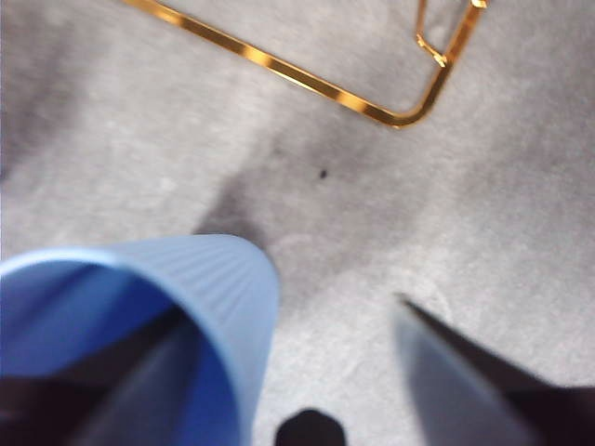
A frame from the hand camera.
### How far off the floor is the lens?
19.4 centimeters

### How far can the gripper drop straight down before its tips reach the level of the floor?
7.6 centimeters

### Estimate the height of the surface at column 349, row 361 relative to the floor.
0.0 centimeters

